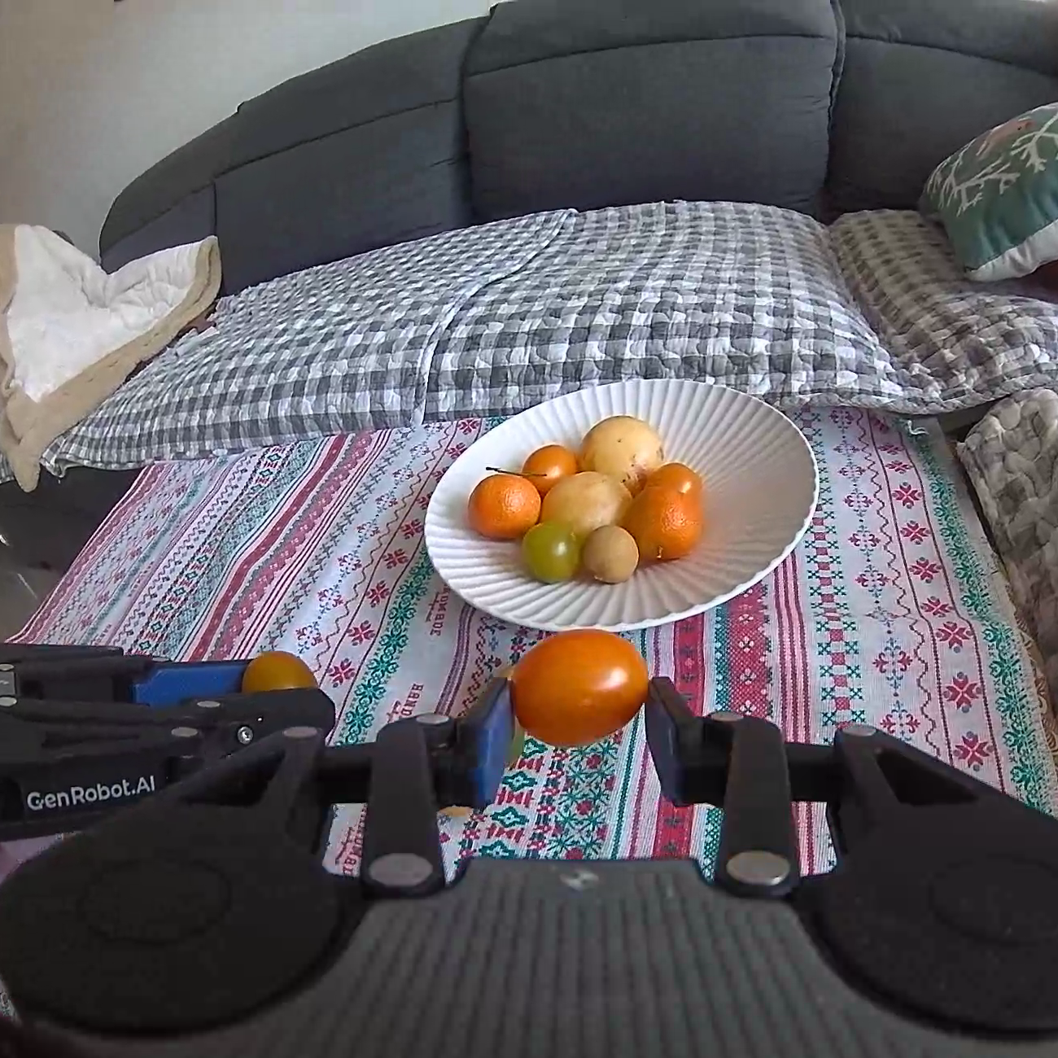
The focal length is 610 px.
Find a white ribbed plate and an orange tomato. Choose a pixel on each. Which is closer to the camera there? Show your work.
White ribbed plate: at (752, 456), depth: about 33.0 cm
Orange tomato: at (580, 684), depth: about 13.3 cm
Compare the depths: 13.3 < 33.0
Closer: orange tomato
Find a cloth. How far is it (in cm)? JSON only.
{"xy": [78, 328], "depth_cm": 88.2}
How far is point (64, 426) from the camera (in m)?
0.739
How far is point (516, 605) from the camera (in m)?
0.272
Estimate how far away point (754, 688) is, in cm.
25.4
